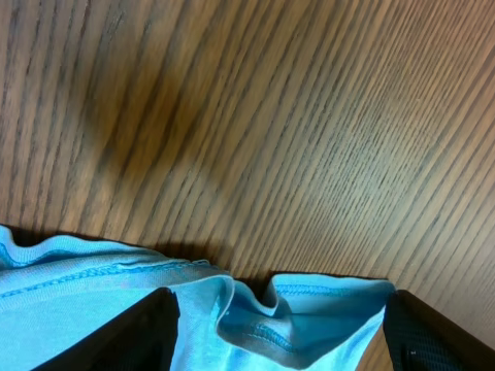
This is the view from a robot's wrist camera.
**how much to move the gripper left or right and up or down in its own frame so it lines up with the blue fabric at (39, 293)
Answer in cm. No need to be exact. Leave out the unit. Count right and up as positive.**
[-11, -4]

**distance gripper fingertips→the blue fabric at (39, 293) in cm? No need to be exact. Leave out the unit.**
13

